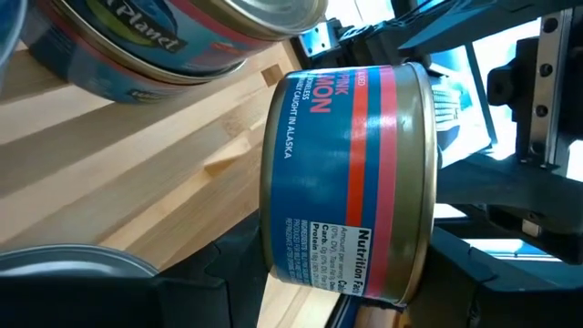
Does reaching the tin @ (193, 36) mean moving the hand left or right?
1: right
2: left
2
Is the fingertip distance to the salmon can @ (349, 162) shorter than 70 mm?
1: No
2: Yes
2
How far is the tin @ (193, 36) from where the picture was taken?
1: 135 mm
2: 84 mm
2
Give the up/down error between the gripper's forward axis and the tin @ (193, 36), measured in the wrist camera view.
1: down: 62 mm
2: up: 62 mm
2
